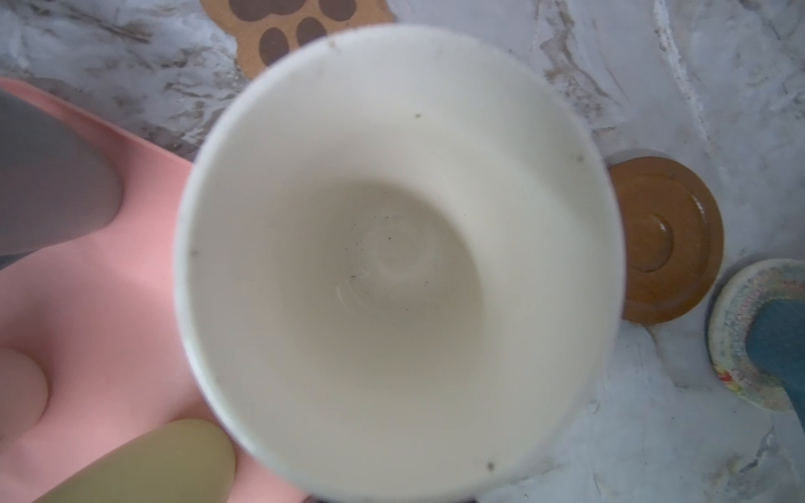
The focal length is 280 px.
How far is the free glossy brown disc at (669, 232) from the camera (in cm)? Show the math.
Physical size ≈ 10.5 cm
Edge pixels: (662, 158), (677, 317)
Size in pixels = √((677 − 662)² + (317 − 158)²) = 160 px
Depth = focal length × physical size / size in pixels = 280 × 10.5 / 160 = 18.4 cm
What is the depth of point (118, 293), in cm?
18.6
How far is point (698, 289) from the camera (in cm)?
19.9
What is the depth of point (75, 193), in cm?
15.0
